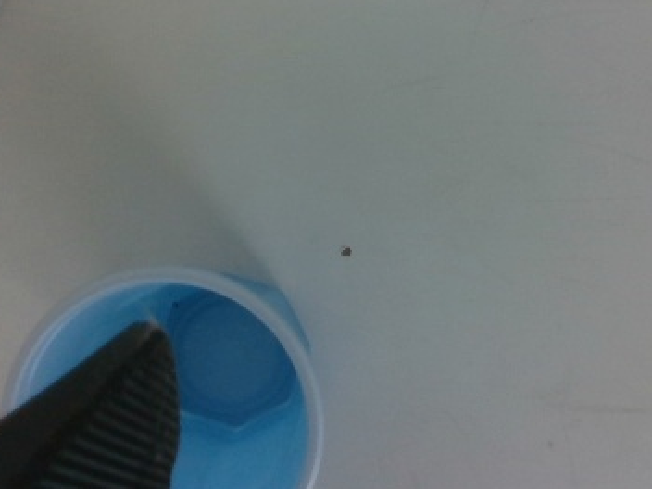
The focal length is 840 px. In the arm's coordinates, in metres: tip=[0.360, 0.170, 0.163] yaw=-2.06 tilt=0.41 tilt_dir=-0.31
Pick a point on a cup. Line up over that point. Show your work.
Cup: pixel (230, 367)
Going straight down, the gripper lands at: (445, 283)
Error right in the image ≈ -0.066 m
Error up in the image ≈ -0.026 m
Image right, in the arm's axes = (cos(yaw), sin(yaw)) = (cos(-2.06), sin(-2.06)) = (-0.470, -0.883)
Image up, in the arm's axes = (-sin(yaw), cos(yaw)) = (0.883, -0.470)
Move = error right × image right + error up × image up = -0.066 × (-0.470, -0.883) + (-0.026) × (0.883, -0.470) = (0.008, 0.070) m
New position = tip + move = (0.360, 0.170) + (0.008, 0.070) = (0.368, 0.240) m
Distance to move = √(0.008² + 0.070²) = 0.070 m
Already lined up (within 0.02 m)? 0.070 ≥ 0.02, so no
